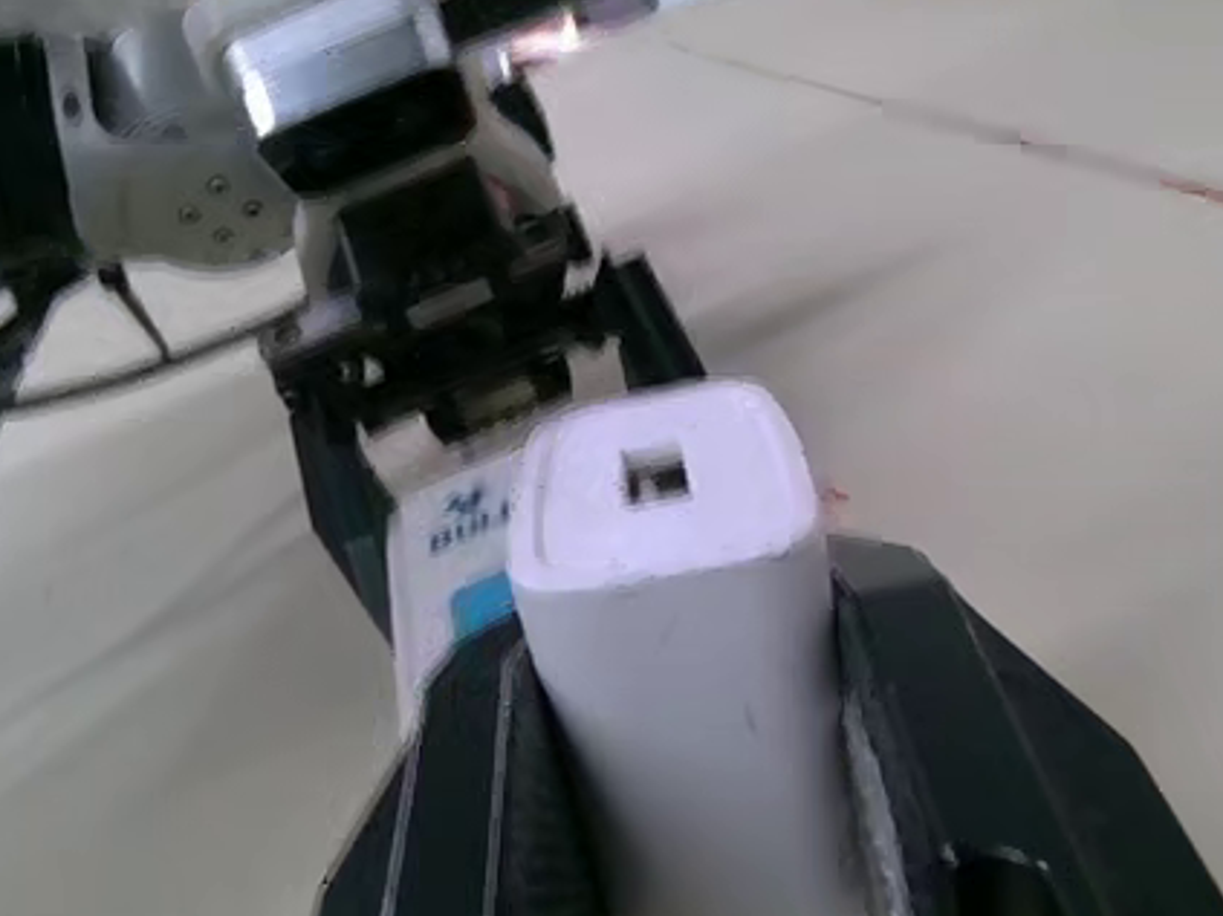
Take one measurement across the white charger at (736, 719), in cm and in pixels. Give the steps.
Physical size ≈ 1.9 cm
Edge pixels: (571, 747), (836, 703)
Apparent size = √((836 - 571)² + (747 - 703)²) = 269 px
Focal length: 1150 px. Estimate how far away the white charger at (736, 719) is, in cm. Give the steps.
Distance = focal length × physical size / apparent size = 1150 × 1.9 / 269 = 8.1 cm
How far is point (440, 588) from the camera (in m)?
0.193
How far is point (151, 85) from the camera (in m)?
0.272
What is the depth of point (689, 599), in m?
0.074
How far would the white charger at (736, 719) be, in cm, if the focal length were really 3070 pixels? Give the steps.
Distance = focal length × physical size / apparent size = 3070 × 1.9 / 269 = 21.7 cm
